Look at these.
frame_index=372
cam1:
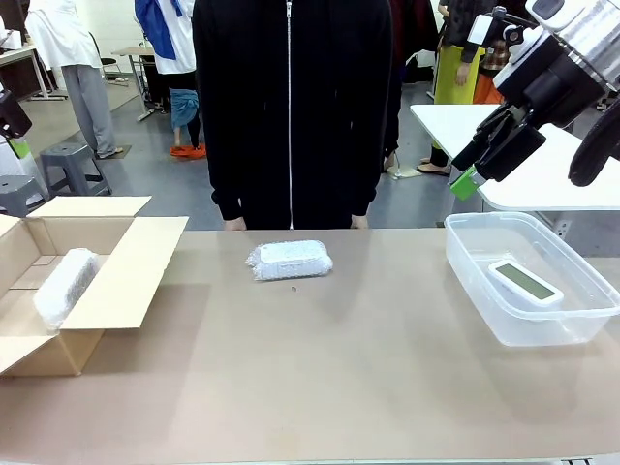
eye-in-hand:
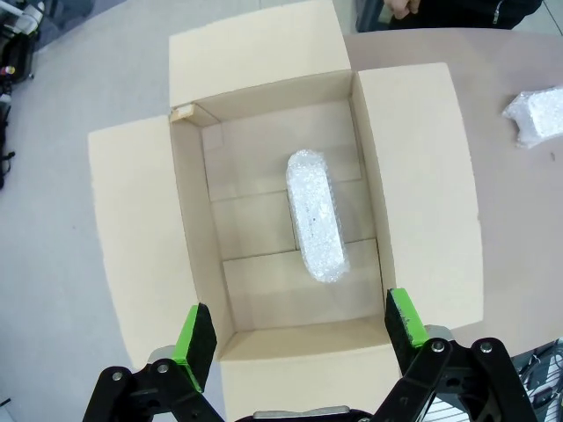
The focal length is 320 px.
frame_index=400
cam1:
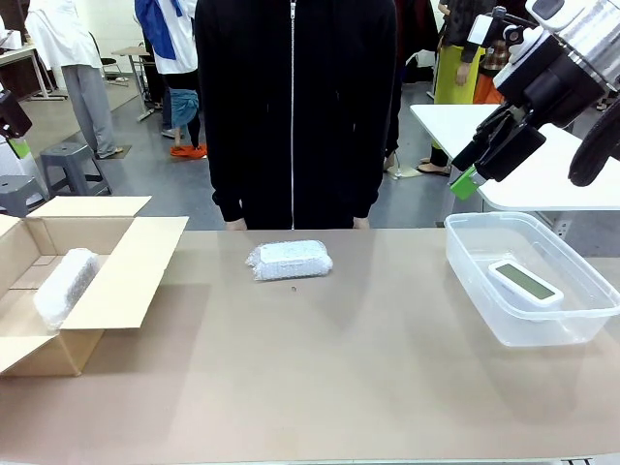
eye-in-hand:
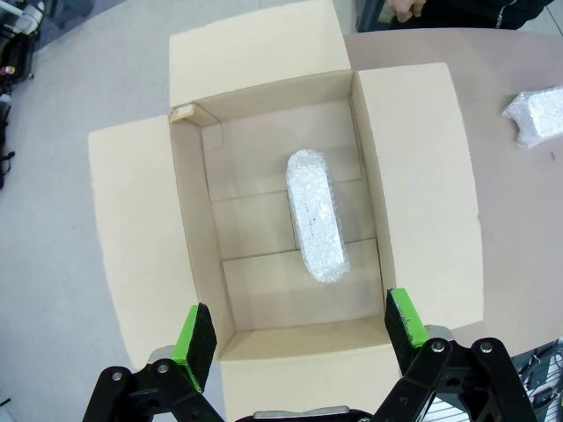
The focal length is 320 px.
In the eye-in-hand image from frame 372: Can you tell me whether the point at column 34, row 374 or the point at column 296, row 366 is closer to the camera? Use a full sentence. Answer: Out of the point at column 34, row 374 and the point at column 296, row 366, closest to the camera is the point at column 296, row 366.
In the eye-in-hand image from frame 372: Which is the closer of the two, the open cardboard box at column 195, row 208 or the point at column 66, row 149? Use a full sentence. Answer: Between the point at column 66, row 149 and the open cardboard box at column 195, row 208, the nearer to the camera turns out to be the open cardboard box at column 195, row 208.
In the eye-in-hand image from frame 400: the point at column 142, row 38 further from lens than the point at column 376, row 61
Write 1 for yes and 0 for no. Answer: 1
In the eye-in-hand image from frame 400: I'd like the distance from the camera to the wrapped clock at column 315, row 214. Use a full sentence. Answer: From the lens, the wrapped clock at column 315, row 214 is about 39.3 cm away.
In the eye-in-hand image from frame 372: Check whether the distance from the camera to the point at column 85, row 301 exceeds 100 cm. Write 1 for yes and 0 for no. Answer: 1
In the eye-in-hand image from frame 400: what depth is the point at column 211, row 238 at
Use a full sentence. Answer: In camera coordinates, the point at column 211, row 238 has a depth of 47.3 cm.
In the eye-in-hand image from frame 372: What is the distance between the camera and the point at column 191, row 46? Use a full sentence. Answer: Seen from the camera, the point at column 191, row 46 lies at a depth of 38.3 cm.
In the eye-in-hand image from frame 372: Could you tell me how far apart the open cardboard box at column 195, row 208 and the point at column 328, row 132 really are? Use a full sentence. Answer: The actual distance between the open cardboard box at column 195, row 208 and the point at column 328, row 132 is close to 22.4 cm.
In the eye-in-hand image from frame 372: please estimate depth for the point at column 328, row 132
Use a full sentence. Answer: The camera sees the point at column 328, row 132 at a depth of 46.0 cm.
